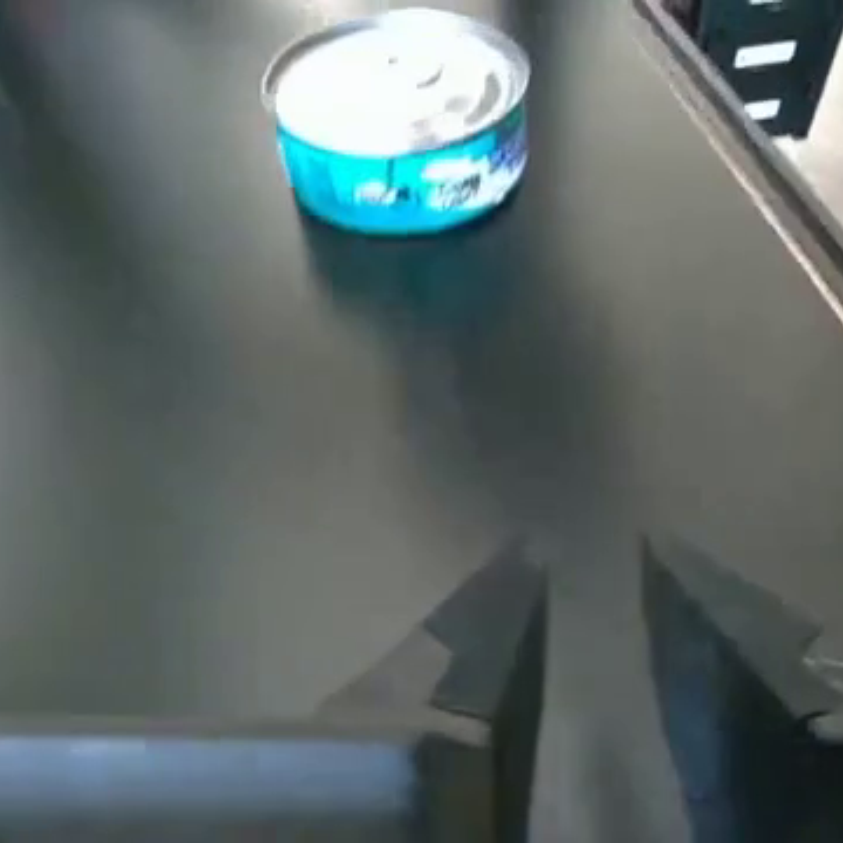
(1) How should the TCP move, along its own three axes, to reach the teal can at pixel (396,118)?
Solution: Left by 2.0 inches, up by 2.6 inches, forward by 6.1 inches.
